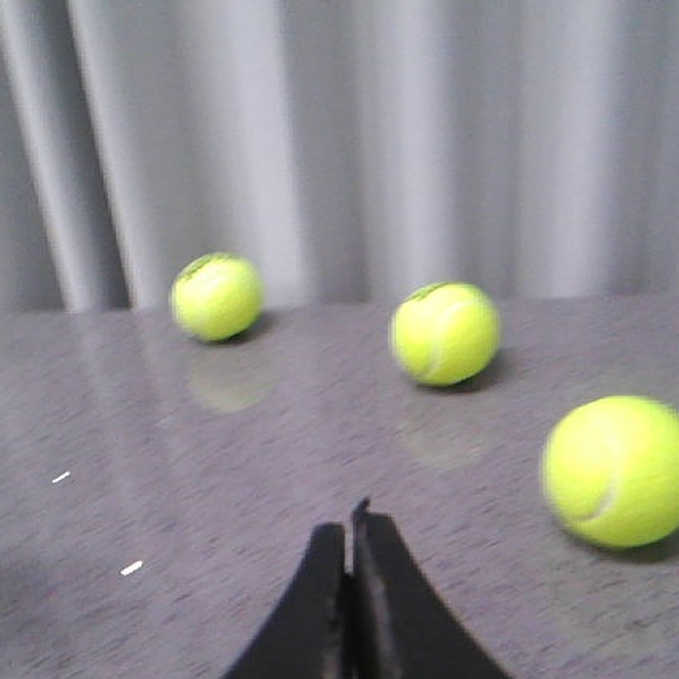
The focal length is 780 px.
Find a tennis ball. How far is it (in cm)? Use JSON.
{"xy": [622, 468], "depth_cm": 32.1}
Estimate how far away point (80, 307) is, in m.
0.720
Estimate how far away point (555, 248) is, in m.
0.634
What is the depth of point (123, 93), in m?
0.629
